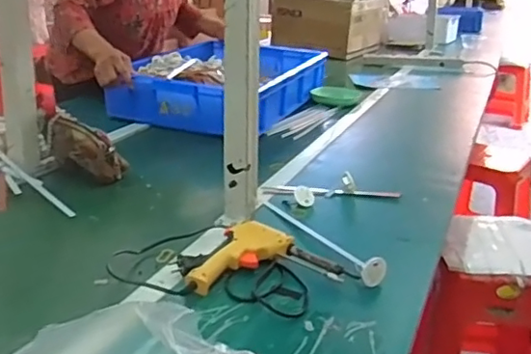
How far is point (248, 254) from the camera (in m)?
0.78
